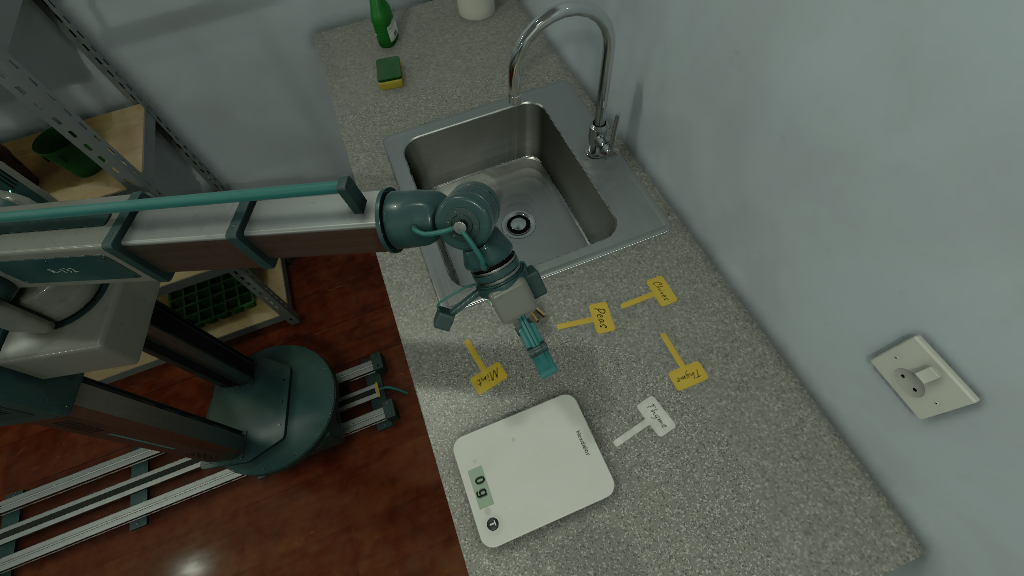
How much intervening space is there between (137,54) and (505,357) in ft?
4.454

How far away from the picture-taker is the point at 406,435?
1659 millimetres

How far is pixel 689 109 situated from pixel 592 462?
623 millimetres

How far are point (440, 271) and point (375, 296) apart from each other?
1.135 m

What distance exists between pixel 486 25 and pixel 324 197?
1.017m

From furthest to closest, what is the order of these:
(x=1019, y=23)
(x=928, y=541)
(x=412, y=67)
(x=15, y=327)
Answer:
(x=412, y=67) → (x=15, y=327) → (x=928, y=541) → (x=1019, y=23)

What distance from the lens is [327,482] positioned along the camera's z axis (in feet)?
5.243

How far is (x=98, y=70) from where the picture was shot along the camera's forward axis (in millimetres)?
1242

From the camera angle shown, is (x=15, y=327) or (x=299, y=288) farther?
(x=299, y=288)

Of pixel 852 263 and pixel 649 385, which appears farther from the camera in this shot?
pixel 649 385

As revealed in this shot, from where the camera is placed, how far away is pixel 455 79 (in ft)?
3.985

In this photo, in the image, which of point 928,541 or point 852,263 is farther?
point 928,541

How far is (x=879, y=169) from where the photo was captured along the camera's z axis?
0.507 meters

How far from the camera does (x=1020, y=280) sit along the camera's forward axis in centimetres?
41.9

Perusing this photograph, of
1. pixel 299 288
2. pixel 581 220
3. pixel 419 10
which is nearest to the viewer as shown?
pixel 581 220

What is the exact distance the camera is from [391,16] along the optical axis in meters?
1.261

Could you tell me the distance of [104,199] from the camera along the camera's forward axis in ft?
2.068

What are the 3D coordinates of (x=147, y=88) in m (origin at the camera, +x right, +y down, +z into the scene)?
(-1.076, -0.589, 1.322)

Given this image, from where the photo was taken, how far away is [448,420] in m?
0.772

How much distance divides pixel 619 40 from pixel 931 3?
23.30 inches

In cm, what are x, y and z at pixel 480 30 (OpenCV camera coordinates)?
(-9.3, -75.7, 131.6)

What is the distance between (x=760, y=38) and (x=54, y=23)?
161.2 cm

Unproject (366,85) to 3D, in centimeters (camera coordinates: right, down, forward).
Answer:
(-39.9, -55.5, 122.7)
